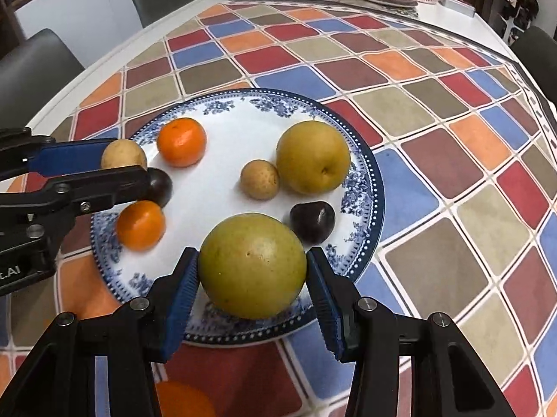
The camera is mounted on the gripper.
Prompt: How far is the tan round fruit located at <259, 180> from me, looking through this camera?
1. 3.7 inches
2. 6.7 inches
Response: 2

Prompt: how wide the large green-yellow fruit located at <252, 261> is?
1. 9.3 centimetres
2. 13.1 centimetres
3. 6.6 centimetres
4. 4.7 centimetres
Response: 4

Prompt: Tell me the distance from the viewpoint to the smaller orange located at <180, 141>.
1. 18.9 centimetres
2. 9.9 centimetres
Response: 1

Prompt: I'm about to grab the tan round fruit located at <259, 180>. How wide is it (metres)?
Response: 0.026 metres

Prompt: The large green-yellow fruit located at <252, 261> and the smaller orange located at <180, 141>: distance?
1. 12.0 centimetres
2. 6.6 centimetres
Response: 1

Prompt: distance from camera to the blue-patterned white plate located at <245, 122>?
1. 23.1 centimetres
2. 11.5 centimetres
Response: 1

